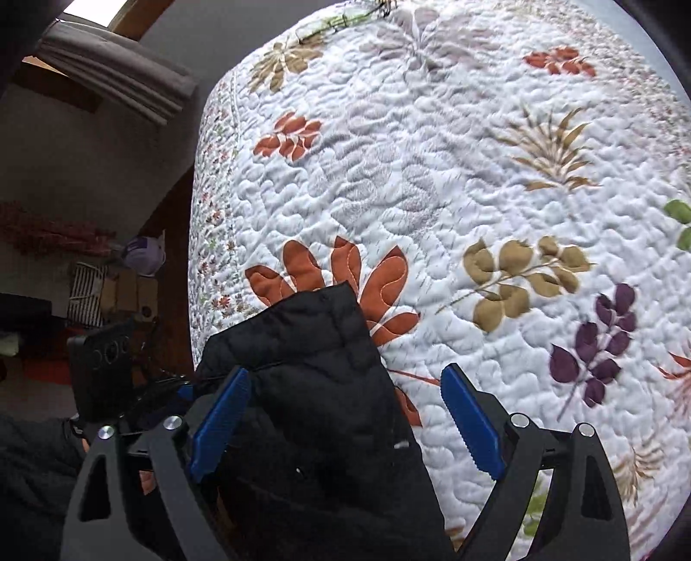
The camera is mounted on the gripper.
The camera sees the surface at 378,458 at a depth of 0.134 meters.
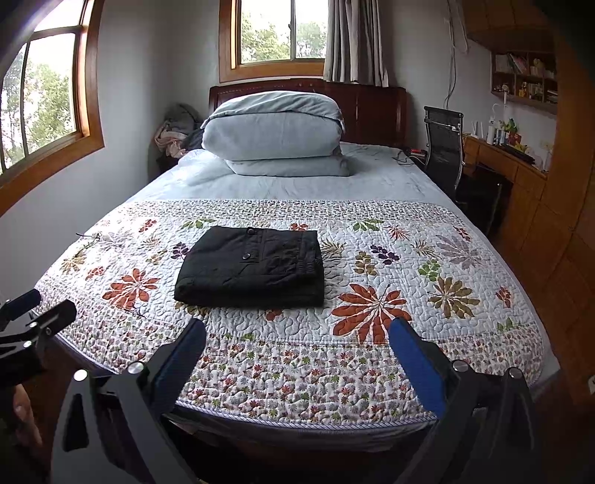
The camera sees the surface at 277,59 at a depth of 1.603 meters.
